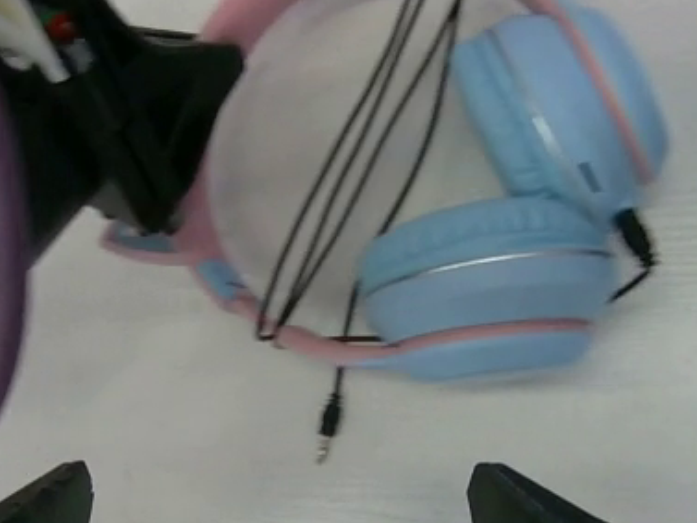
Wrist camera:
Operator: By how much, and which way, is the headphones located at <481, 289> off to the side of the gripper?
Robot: right: 0.065 m
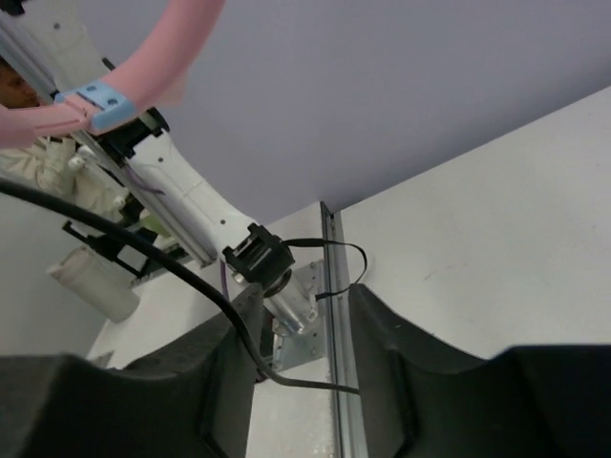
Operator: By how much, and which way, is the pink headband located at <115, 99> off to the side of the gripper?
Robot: left: 0.094 m
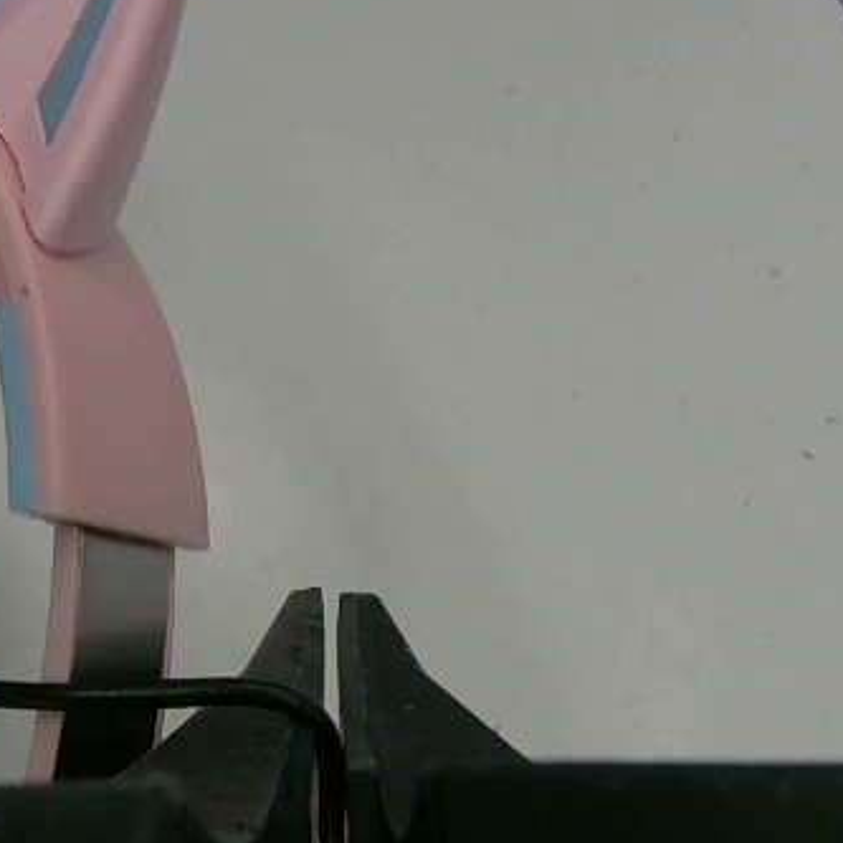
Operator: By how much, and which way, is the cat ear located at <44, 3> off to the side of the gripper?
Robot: left: 0.033 m
